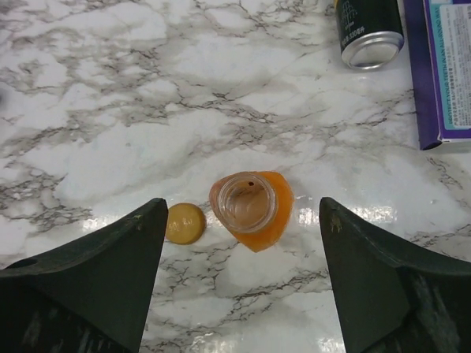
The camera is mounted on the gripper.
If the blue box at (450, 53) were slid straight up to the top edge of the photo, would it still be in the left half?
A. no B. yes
A
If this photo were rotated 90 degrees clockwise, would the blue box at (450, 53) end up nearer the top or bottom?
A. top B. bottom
B
